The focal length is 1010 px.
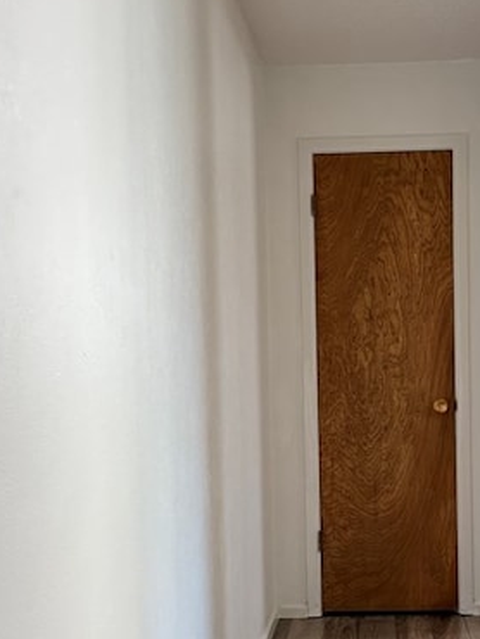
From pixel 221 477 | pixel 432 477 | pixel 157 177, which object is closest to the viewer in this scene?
pixel 157 177

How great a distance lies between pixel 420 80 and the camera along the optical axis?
433cm

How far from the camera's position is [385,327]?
14.3 ft

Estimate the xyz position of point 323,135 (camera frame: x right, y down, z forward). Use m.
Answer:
(0.36, -0.78, 4.38)

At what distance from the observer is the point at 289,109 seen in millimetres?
4408

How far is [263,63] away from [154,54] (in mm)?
2171

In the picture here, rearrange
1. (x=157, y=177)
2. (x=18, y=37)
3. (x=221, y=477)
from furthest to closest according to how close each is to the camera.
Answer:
(x=221, y=477), (x=157, y=177), (x=18, y=37)

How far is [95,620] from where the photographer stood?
1.65 m

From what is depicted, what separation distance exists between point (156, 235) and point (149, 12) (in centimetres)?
46

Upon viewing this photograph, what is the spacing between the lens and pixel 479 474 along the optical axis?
429cm

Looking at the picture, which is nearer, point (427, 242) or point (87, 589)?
point (87, 589)

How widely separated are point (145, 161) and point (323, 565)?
270 centimetres

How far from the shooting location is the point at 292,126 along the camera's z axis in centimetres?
440

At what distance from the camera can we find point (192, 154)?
2.68 meters

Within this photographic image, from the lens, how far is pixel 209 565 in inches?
108

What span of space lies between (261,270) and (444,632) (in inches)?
65.8

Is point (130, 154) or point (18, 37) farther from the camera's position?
point (130, 154)

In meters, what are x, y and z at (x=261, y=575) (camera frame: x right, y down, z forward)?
(0.08, 0.99, 3.85)

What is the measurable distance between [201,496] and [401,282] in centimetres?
198

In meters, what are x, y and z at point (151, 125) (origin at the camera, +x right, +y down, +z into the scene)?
(-0.18, -0.41, 2.20)

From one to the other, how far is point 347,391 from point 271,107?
1.26 metres

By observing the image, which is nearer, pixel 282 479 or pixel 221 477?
pixel 221 477

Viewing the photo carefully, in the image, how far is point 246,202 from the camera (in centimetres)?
375
